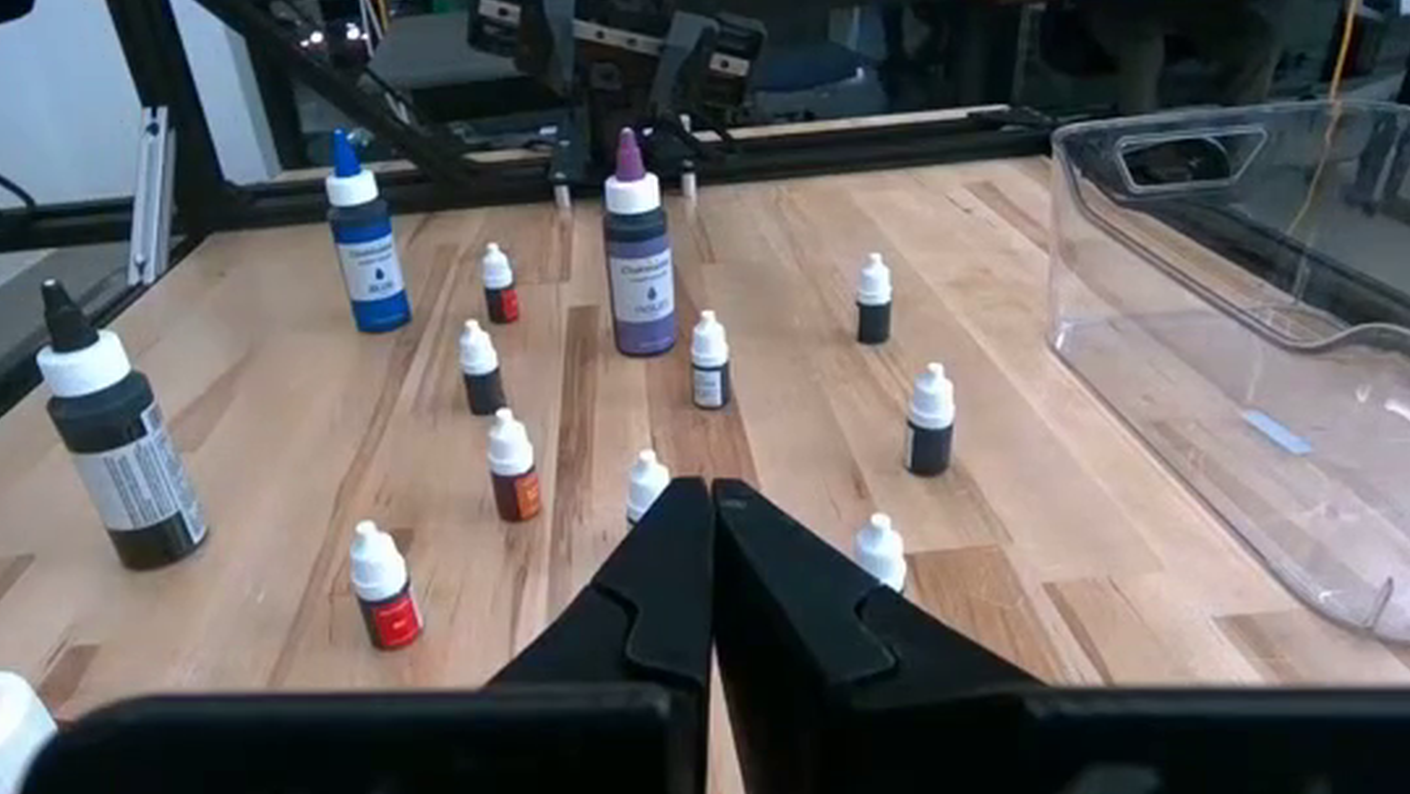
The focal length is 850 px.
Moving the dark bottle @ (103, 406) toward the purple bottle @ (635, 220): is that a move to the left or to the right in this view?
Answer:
Right
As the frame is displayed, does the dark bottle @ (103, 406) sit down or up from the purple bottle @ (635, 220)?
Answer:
Down
